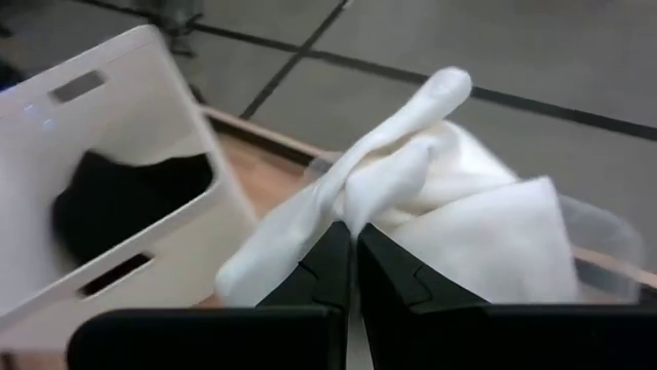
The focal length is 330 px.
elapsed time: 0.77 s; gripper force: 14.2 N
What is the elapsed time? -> The elapsed time is 0.77 s.
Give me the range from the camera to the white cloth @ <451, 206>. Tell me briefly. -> About 0.12 metres from the camera.
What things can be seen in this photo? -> White cloth, white bin, black item, clear container, black gripper, tiled floor
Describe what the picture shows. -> A black gripper pinches a white cloth above a clear container, with a white bin holding something black to the left.
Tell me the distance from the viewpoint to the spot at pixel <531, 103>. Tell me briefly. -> About 1.59 metres from the camera.
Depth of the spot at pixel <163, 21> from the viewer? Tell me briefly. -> It's roughly 2.35 metres from the lens.
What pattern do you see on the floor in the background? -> The grey floor is divided by dark straight lines, like the joints between large tiles.
